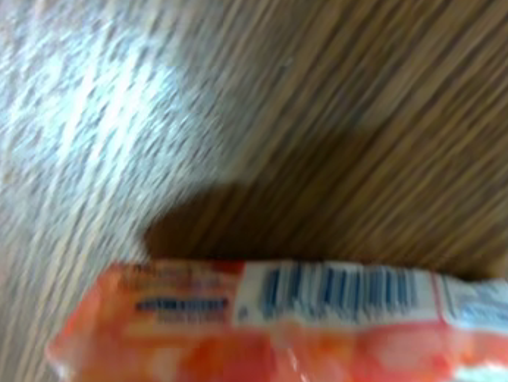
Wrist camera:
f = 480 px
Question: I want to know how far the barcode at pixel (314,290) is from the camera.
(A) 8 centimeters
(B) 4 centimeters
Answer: A

